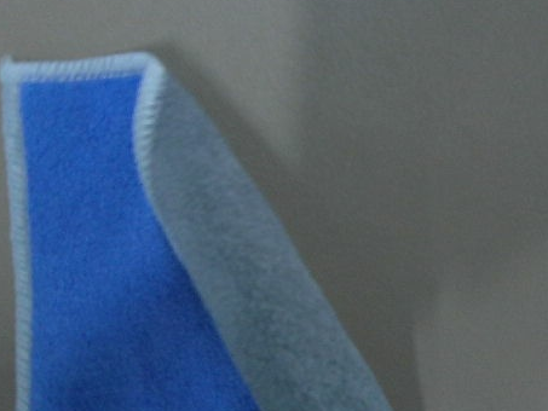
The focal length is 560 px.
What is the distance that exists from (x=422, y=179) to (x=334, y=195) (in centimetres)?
2.9

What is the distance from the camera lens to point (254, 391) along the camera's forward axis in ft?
0.57

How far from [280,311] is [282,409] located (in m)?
0.03

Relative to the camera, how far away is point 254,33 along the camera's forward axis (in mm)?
178

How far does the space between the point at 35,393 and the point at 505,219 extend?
0.535 ft

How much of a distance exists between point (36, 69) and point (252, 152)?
72 millimetres

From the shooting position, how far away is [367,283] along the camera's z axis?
0.602 ft

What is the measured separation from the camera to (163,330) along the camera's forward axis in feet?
0.60

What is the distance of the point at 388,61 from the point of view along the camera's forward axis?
17.7cm

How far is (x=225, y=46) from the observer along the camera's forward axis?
0.18 metres

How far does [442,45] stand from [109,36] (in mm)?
106

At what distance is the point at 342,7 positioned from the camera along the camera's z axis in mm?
176

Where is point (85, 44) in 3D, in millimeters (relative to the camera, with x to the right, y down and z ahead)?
(-60, -52, 180)

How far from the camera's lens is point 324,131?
0.590 feet

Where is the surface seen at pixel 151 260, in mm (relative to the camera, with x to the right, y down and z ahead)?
(-39, 17, 180)

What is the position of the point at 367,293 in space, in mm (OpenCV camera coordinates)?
(31, 29, 184)

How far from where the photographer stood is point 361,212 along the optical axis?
7.15 inches

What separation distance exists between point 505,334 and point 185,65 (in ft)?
0.45
